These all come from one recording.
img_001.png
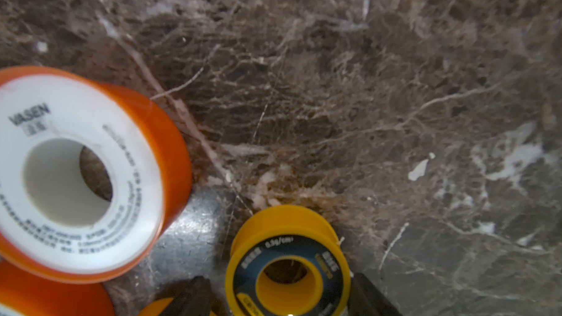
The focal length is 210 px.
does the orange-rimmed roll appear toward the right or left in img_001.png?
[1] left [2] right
[1]
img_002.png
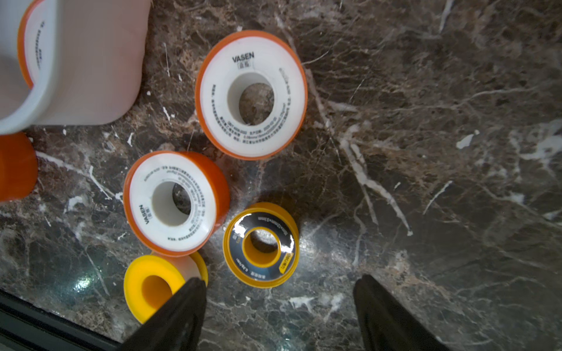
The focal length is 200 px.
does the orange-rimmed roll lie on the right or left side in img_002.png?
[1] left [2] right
[1]
